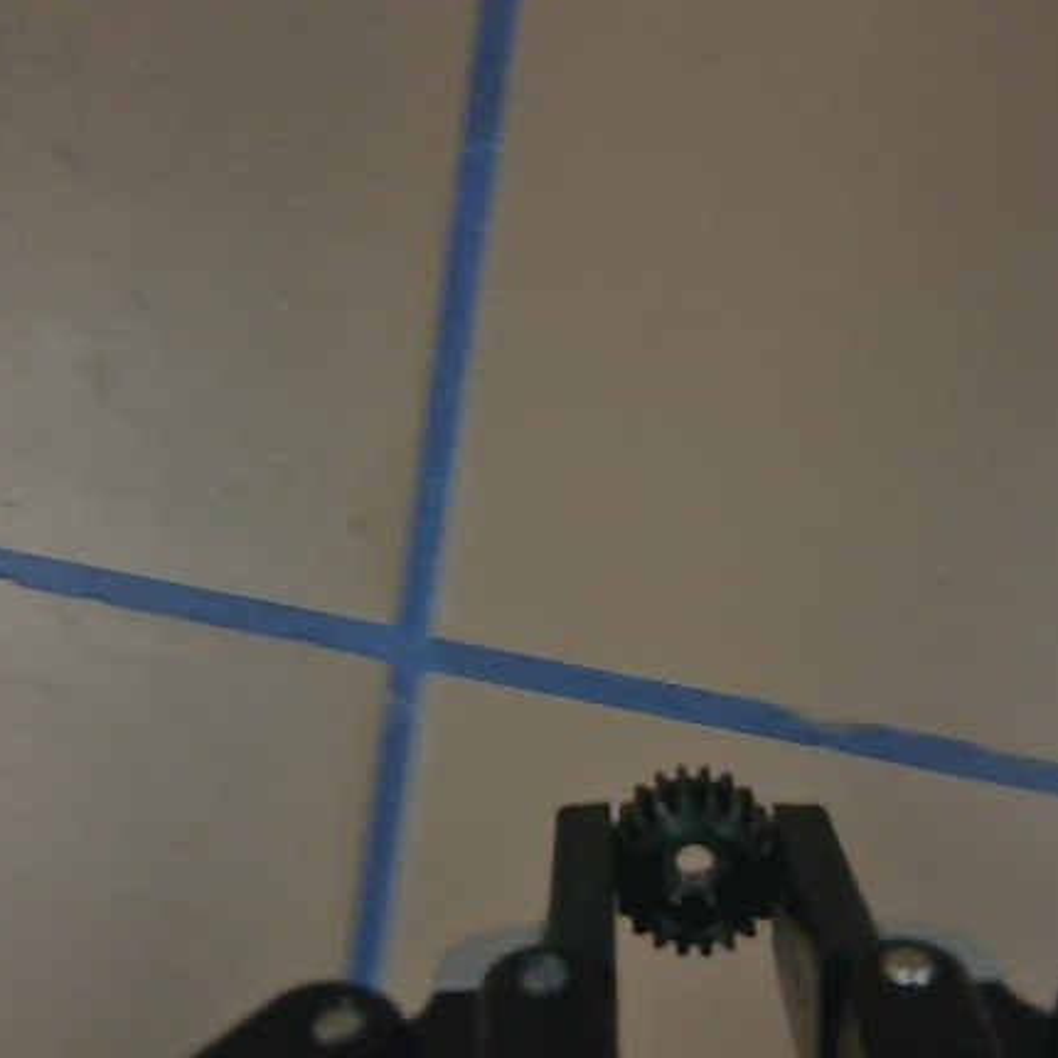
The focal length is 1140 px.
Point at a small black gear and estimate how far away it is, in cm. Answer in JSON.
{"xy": [692, 837], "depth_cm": 14.7}
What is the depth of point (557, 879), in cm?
13.8
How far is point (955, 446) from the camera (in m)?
0.30
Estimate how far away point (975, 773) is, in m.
0.32
